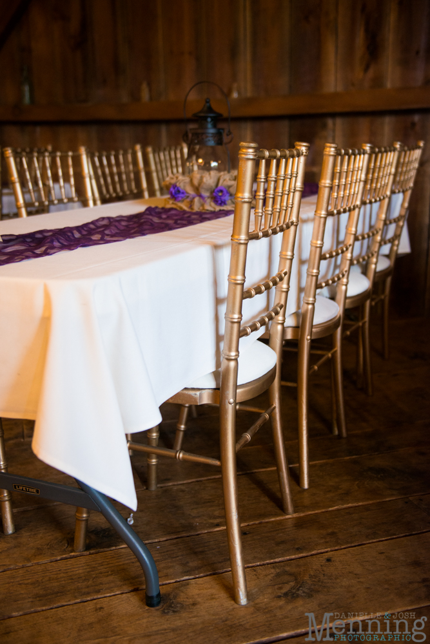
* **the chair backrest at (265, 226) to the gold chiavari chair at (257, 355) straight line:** 0.3m
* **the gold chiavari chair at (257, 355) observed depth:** 2.0m
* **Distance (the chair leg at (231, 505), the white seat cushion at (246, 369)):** 0.3m
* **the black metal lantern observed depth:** 2.7m
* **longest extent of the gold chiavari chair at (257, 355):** 1.0m
